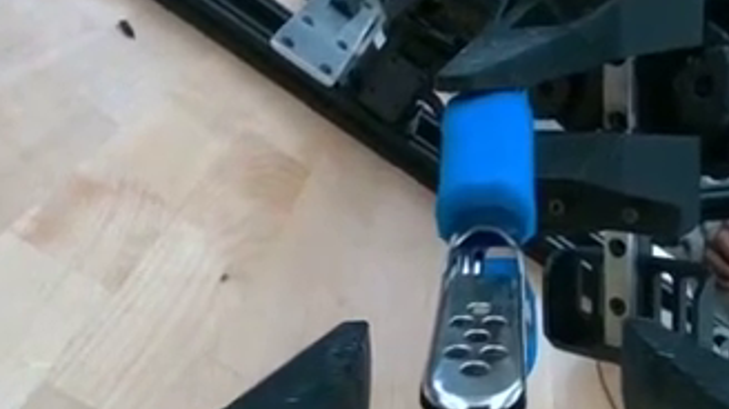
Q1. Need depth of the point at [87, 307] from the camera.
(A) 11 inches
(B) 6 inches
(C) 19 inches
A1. A

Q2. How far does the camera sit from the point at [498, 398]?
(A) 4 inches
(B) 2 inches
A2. A

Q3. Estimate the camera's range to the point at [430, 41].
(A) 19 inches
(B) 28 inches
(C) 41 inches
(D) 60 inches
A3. A

